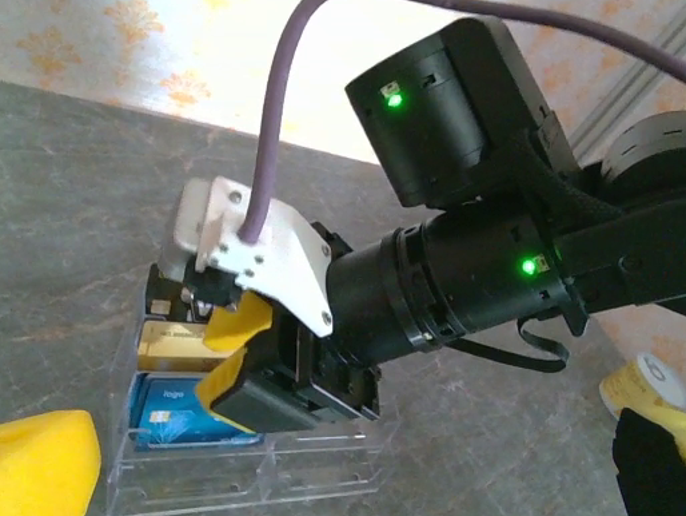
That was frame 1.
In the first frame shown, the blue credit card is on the left.
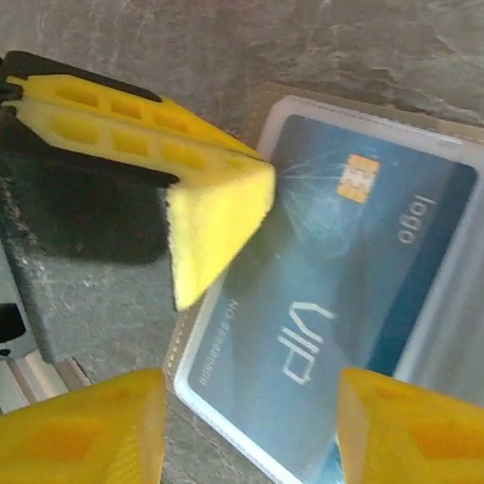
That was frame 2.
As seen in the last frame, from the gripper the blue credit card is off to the right.
